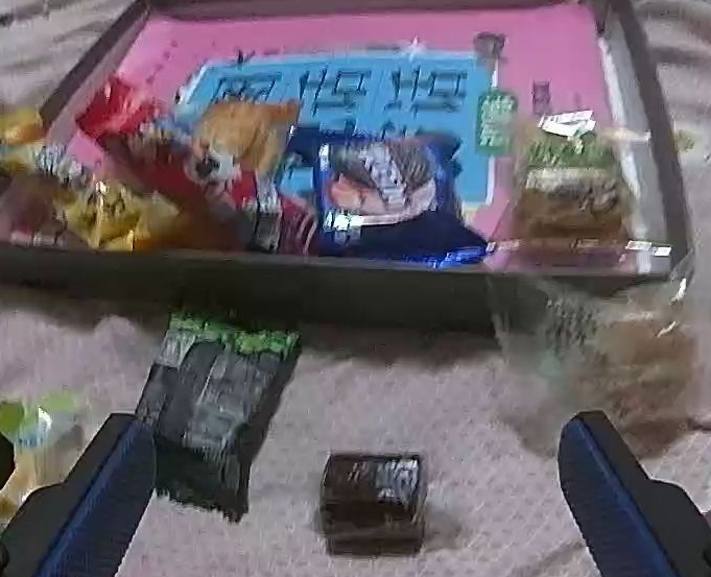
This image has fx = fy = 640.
<question>From the camera, how far is the surface at (578,556)?</question>
<answer>16.5 cm.</answer>
<question>Which of the surface at (237,337) or the surface at (124,462) is the shorter distance from the camera?</question>
<answer>That would be the surface at (124,462).</answer>
<question>Camera-to-surface at (680,493) range?</question>
<answer>Roughly 8.6 cm.</answer>
<question>is the camera less than 30 cm away from the surface at (193,215)</question>
<answer>Yes.</answer>
<question>In this picture, how far from the camera is the surface at (228,513)?</question>
<answer>The surface at (228,513) sits about 19.4 cm away.</answer>
<question>From where this photo was taken, how far away is the surface at (95,109)?</question>
<answer>It's 19.7 cm away.</answer>
<question>Distance between the surface at (193,215) and the surface at (680,493) please</question>
<answer>That's roughly 18.2 cm.</answer>
